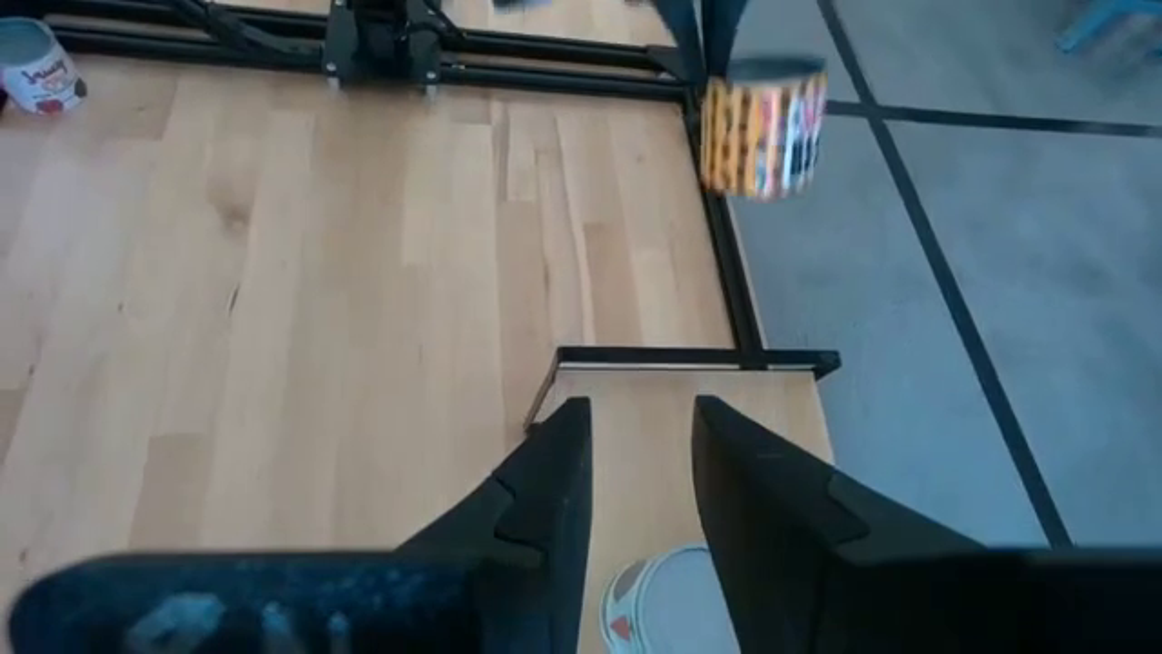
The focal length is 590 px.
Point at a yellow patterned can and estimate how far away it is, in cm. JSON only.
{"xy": [765, 106], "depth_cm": 28.6}
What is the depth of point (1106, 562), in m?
0.035
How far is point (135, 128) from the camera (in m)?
0.587
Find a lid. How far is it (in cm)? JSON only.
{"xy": [683, 614], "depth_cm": 27.4}
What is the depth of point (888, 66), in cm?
236.2
